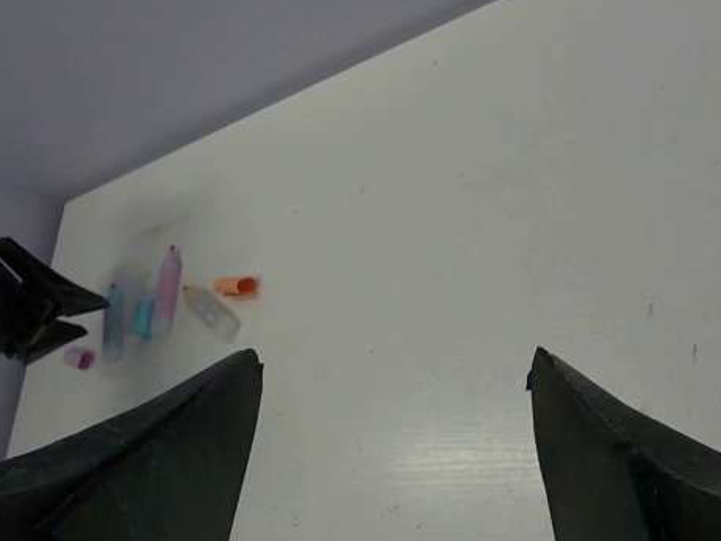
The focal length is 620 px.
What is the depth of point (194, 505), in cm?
10.6
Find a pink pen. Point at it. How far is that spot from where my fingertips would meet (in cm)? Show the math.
Where the fingertips would meet: pixel (392, 367), depth ~ 14.9 cm
Pink pen: pixel (168, 294), depth ~ 66.8 cm
Forward = object depth - fingertip depth = 66.8 - 14.9 = 51.9 cm
Right of the fingertips ~ -26.3 cm
Down from the fingertips ~ -1.4 cm
Total distance = sqrt(forward**2 + right**2 + down**2) = sqrt(51.9**2 + (-26.3)**2 + (-1.4)**2) = 58.2 cm
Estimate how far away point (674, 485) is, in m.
0.071
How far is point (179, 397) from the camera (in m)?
0.109
